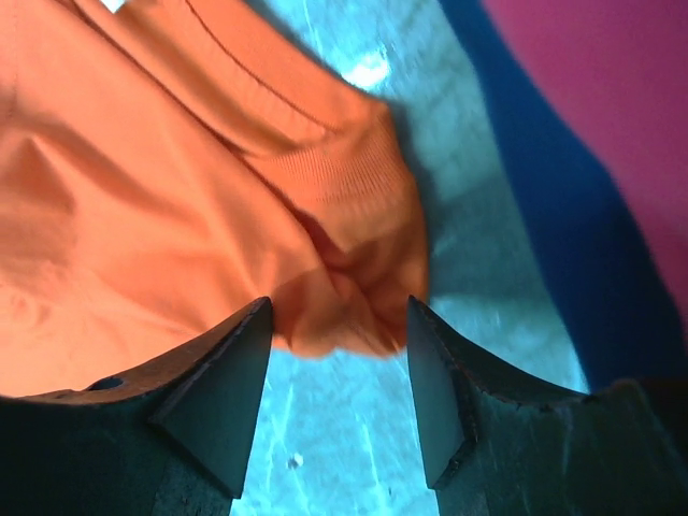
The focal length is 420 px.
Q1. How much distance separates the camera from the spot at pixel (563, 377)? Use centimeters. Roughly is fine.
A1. 15 centimeters

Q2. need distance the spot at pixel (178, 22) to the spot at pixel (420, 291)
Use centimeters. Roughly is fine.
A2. 13 centimeters

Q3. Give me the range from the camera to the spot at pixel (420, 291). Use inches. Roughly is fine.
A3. 6 inches

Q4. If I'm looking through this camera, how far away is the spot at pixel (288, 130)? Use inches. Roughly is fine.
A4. 6 inches

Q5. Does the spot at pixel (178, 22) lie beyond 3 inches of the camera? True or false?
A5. true

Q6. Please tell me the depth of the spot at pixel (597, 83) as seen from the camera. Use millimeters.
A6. 113 millimeters

